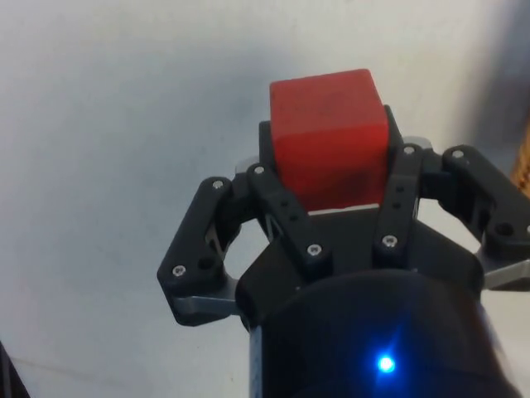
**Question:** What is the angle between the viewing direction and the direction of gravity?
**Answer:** 38°

